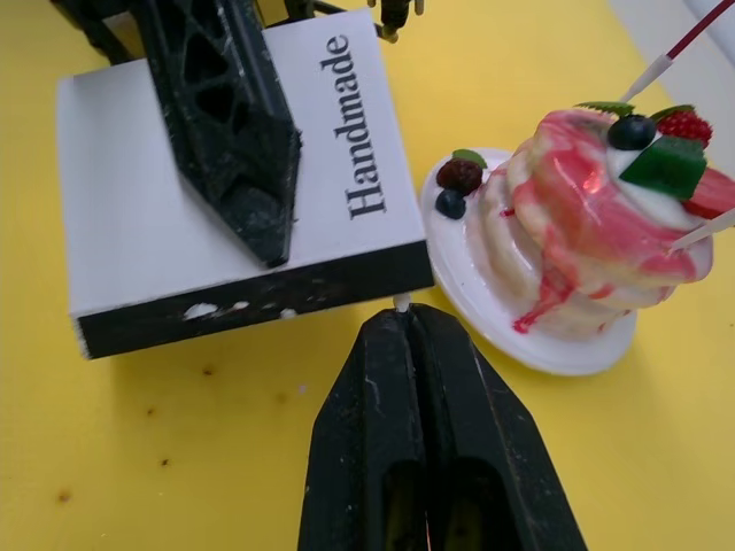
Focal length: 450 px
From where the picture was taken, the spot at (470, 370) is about 72 millimetres away.
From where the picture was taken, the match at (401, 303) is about 104 millimetres away.
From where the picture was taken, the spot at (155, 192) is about 103 millimetres away.
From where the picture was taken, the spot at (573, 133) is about 166 millimetres away.
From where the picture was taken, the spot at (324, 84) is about 110 millimetres away.
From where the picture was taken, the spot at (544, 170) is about 163 millimetres away.
